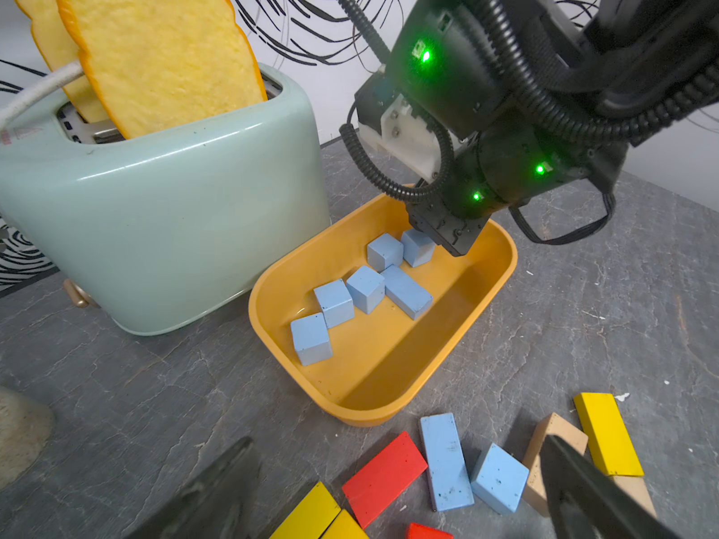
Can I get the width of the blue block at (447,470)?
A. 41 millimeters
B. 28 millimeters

B

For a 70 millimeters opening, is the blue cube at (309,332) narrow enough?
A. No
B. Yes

B

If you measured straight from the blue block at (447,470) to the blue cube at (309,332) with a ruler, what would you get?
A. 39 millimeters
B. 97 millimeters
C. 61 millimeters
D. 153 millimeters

D

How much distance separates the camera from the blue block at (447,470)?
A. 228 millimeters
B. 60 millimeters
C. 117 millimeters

A

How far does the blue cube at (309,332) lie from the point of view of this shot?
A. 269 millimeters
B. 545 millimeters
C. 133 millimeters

A

